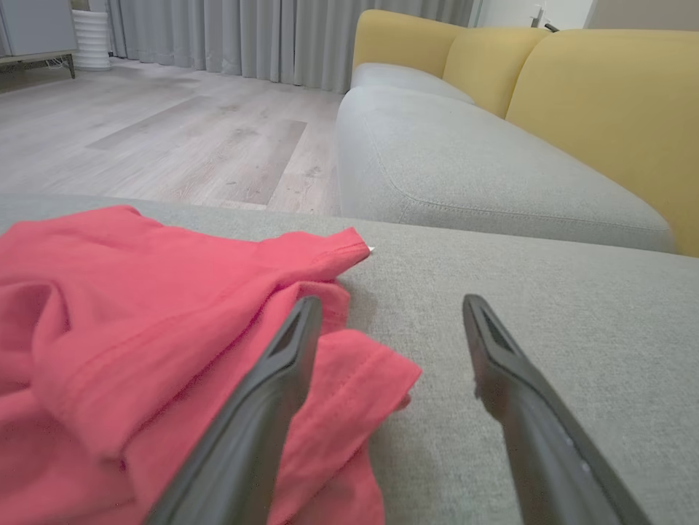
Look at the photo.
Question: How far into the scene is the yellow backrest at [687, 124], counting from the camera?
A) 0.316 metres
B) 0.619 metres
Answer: B) 0.619 metres

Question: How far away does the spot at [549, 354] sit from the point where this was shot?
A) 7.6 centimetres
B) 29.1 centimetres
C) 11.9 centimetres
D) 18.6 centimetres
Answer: D) 18.6 centimetres

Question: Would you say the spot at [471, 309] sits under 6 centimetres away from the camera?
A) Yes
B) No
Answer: B) No

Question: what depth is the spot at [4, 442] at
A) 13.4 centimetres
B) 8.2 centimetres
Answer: B) 8.2 centimetres

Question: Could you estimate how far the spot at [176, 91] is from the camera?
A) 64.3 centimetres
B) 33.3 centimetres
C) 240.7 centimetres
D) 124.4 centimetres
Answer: C) 240.7 centimetres

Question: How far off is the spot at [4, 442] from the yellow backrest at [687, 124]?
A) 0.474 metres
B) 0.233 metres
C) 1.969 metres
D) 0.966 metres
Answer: D) 0.966 metres

